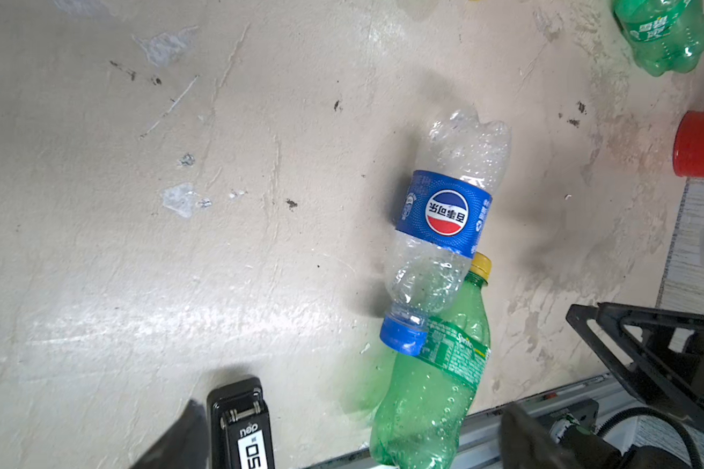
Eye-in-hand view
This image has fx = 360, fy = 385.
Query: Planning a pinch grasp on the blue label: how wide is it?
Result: ~52mm
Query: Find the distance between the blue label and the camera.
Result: ~225mm
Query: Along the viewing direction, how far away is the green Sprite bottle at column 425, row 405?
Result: ~246mm
